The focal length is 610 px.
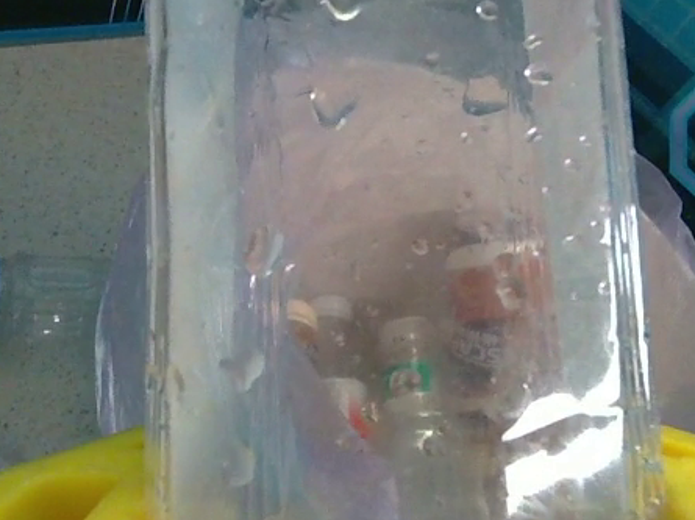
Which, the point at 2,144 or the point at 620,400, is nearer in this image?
the point at 620,400

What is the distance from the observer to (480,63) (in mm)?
72

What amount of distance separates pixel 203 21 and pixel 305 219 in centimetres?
2.6

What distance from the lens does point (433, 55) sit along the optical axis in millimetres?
73

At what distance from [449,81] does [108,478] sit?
2.43 inches

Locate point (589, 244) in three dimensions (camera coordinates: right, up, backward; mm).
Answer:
(27, 2, -67)

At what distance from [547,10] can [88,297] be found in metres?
0.471

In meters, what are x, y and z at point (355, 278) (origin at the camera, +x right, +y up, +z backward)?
(0.001, -0.002, -0.070)

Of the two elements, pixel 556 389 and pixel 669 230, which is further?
pixel 669 230

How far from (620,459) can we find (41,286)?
1.583ft

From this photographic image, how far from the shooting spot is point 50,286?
0.476 metres

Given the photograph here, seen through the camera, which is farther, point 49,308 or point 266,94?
point 49,308

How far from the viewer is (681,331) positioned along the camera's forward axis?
292 mm

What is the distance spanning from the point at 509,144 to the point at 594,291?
0.064 ft

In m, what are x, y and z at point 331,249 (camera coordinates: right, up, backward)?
(-0.002, 0.001, -0.070)

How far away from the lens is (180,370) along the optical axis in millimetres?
63

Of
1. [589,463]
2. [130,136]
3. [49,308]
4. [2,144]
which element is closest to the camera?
[589,463]

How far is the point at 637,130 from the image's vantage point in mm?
658

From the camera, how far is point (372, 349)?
0.068 meters

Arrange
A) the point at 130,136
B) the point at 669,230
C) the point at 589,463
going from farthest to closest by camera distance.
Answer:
the point at 130,136 > the point at 669,230 > the point at 589,463

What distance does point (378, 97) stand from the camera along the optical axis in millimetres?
73

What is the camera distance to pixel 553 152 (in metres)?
0.069
